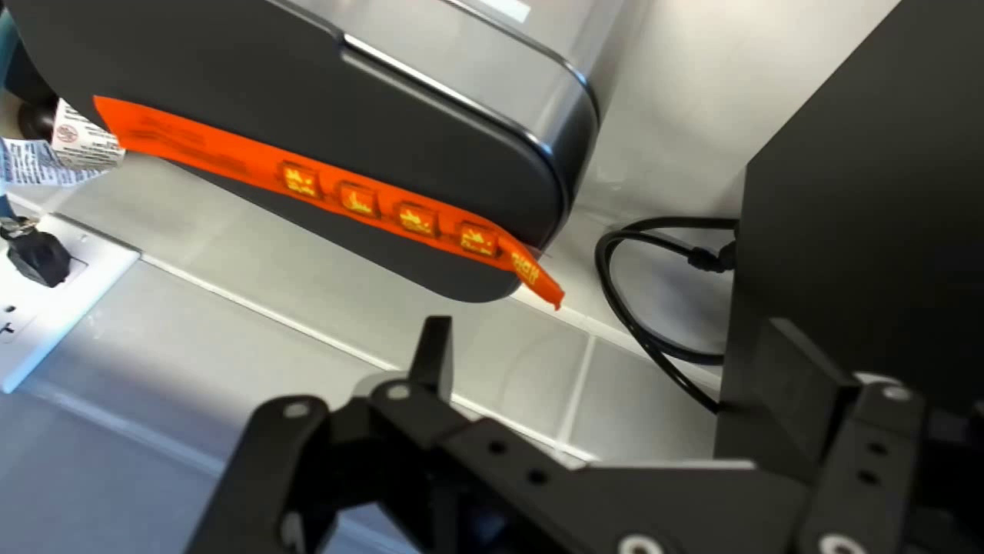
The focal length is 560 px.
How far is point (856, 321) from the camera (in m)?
0.24
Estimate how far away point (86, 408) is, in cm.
33.2
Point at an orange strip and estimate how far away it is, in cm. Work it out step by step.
Pixel: (330, 191)
Endpoints: (95, 105), (547, 273)
Size in pixels = √((547 − 95)² + (273 − 105)²) = 482 px
True size ≈ 20.8 cm
Depth = focal length × true size ÷ size in pixels = 560 × 20.8 ÷ 482 = 24.2 cm
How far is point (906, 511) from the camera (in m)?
0.08
